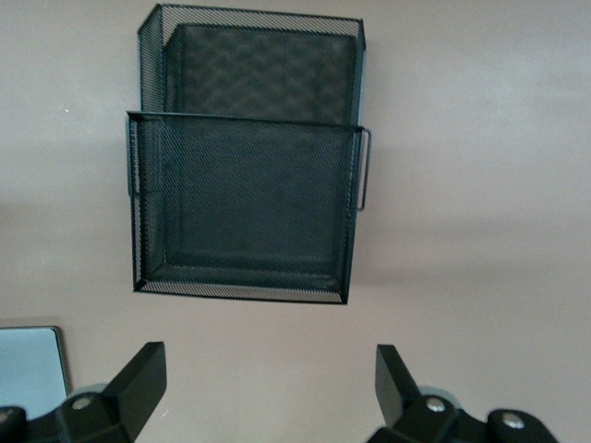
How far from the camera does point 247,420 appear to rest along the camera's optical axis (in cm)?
60.7

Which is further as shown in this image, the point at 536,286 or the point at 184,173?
the point at 536,286

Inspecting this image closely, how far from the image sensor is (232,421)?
1.993 ft

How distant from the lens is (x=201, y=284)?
416 mm

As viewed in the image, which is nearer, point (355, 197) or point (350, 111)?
point (355, 197)

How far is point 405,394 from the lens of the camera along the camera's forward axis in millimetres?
114

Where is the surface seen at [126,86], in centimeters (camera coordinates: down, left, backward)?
(-19.4, 24.3, -50.4)

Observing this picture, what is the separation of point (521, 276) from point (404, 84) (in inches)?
13.68

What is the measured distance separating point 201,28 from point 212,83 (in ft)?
0.236

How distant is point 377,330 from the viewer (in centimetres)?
57.4

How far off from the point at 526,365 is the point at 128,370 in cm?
66.2

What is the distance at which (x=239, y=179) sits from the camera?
0.513 meters

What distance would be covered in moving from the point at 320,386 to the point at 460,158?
425 millimetres

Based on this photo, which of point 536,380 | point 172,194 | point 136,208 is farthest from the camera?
point 536,380

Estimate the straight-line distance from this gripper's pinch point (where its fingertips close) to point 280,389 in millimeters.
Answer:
485

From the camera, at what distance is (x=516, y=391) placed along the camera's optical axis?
0.594 m

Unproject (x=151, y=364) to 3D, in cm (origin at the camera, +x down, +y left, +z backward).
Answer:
(5.4, 5.5, -13.5)

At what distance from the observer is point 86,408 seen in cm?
10.3

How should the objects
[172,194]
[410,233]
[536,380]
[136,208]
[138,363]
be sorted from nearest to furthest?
1. [138,363]
2. [136,208]
3. [172,194]
4. [410,233]
5. [536,380]

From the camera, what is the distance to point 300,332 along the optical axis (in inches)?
22.64

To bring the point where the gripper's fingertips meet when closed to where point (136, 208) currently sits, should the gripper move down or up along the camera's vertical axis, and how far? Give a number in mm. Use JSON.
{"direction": "up", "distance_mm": 76}

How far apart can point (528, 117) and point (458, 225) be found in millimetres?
182

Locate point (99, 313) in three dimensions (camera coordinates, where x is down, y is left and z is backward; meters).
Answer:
(0.145, 0.319, -0.570)

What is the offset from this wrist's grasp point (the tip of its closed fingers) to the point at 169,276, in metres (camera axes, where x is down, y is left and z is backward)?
(0.004, 0.142, -0.261)

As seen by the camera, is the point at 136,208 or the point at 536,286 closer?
the point at 136,208

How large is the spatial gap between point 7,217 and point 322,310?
1.654ft

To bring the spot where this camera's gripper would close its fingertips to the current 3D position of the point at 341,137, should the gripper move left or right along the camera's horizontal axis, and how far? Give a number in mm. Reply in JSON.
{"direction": "right", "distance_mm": 59}
